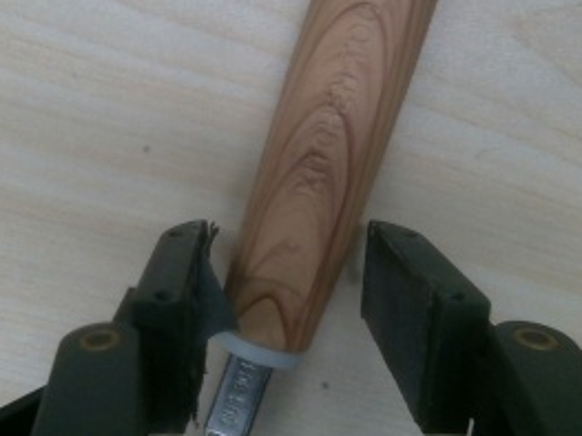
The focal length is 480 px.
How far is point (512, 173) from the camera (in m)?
0.115
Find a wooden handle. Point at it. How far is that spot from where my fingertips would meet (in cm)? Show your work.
Where the fingertips would meet: pixel (280, 253), depth: about 11.2 cm
Wooden handle: pixel (372, 5), depth: about 7.9 cm
Forward = object depth - fingertip depth = 7.9 - 11.2 = -3.3 cm
Right of the fingertips: about 1.3 cm
Down from the fingertips: about -4.3 cm
Straight-line distance = sqrt(forward^2 + right^2 + down^2) = sqrt((-3.3)^2 + 1.3^2 + (-4.3)^2) = 5.6 cm
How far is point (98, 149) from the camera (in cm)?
11.8
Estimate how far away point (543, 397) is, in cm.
5.6
